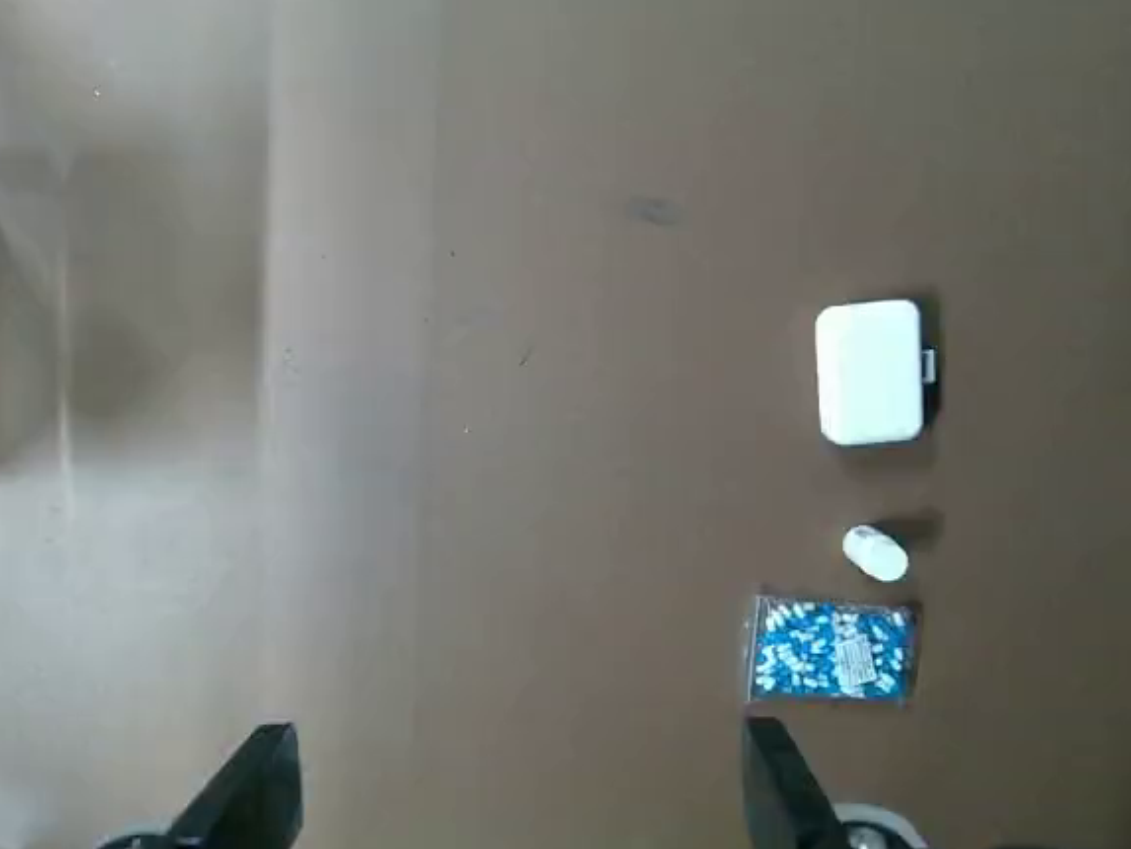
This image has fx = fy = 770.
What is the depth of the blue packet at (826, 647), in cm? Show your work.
True size ≈ 14.1 cm
Opposite edges: (749, 647), (914, 649)
Size in pixels = √((914 − 749)² + (649 − 647)²) = 165 px
Depth = focal length × true size / size in pixels = 770 × 14.1 / 165 = 65.8 cm
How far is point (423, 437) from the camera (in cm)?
62.8
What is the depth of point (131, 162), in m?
0.595
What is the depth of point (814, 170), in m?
0.595
